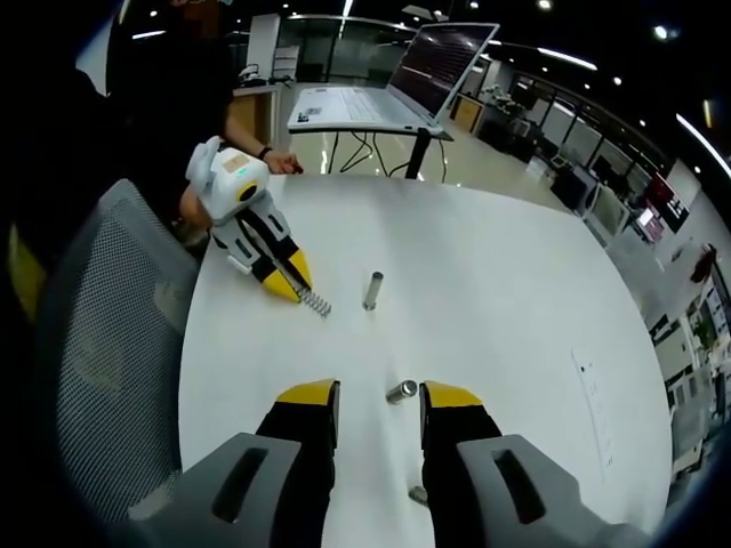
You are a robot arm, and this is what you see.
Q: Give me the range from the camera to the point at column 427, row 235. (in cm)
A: roughly 40.3 cm
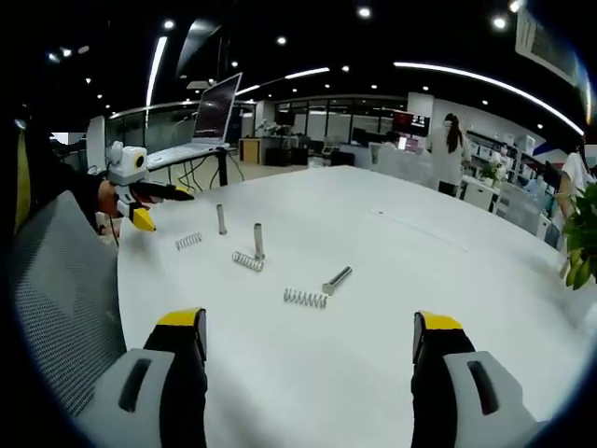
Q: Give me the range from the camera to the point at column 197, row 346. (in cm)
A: roughly 7.1 cm
